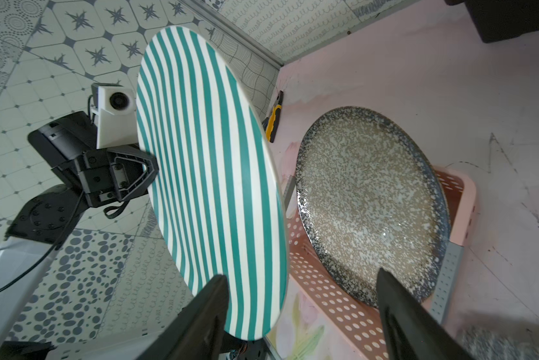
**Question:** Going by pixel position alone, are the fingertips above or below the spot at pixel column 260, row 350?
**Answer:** above

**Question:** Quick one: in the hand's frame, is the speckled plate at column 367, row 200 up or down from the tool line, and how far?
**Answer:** 103 millimeters down

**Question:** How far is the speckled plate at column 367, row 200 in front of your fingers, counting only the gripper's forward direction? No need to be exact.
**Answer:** 203 millimeters

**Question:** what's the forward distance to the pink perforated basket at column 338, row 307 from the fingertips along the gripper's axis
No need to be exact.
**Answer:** 130 millimeters

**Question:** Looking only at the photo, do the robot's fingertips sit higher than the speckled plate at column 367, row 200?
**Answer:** no

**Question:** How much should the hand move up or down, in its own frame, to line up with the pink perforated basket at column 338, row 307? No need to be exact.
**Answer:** 225 millimeters down

